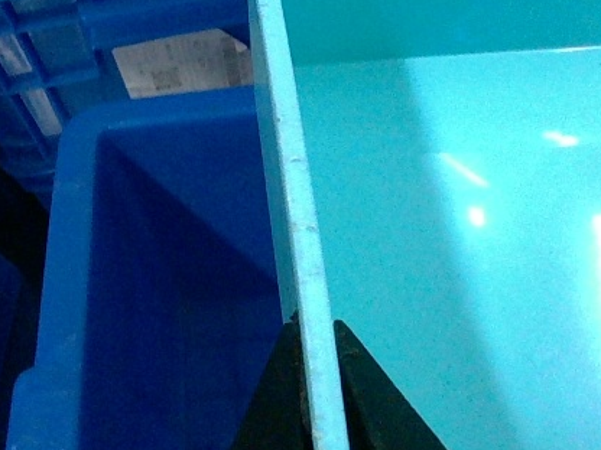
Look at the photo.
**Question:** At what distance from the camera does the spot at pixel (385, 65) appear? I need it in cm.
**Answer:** Approximately 19.9 centimeters.

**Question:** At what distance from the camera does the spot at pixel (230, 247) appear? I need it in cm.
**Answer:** Approximately 32.0 centimeters.

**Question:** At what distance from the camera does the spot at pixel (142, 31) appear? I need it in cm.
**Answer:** Approximately 36.3 centimeters.

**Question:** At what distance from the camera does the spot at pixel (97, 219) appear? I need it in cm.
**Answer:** Approximately 22.2 centimeters.

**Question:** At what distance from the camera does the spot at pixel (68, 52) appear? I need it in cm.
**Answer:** Approximately 37.9 centimeters.

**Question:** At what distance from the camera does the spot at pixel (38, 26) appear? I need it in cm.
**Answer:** Approximately 35.4 centimeters.

